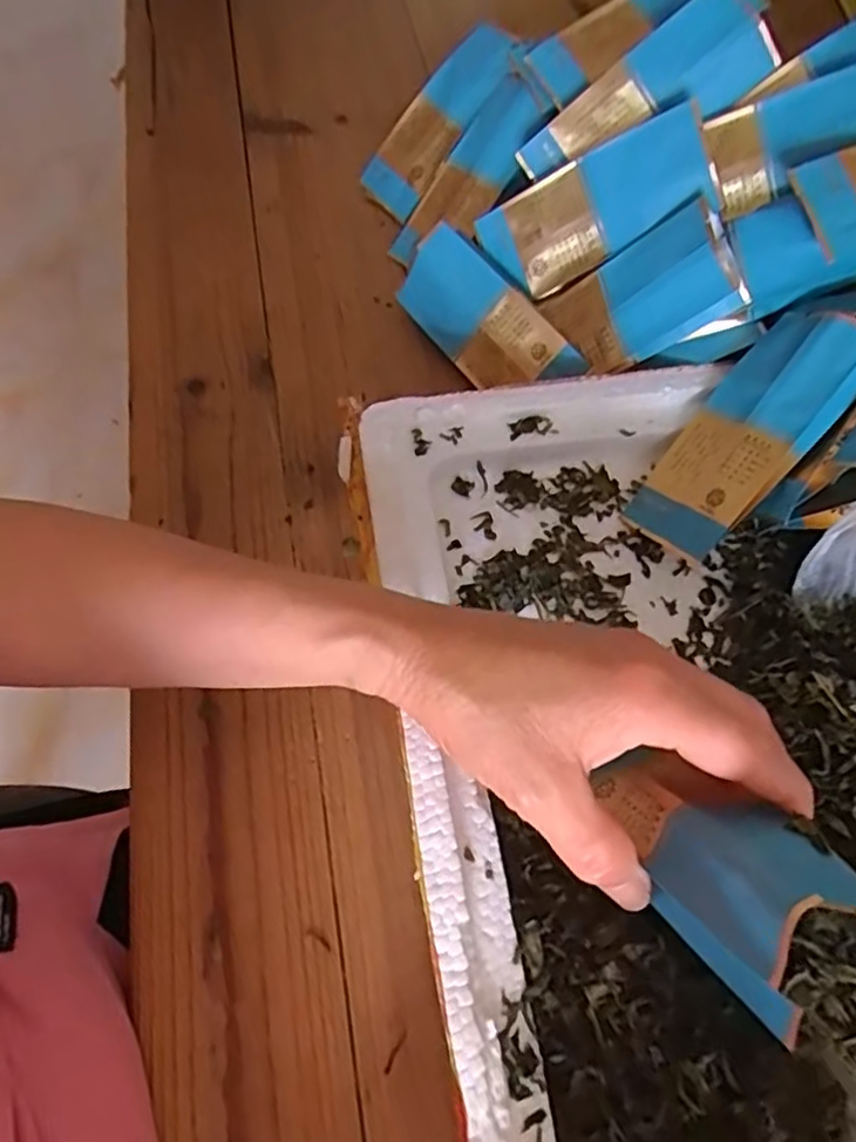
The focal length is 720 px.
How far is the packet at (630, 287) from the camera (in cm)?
37.8
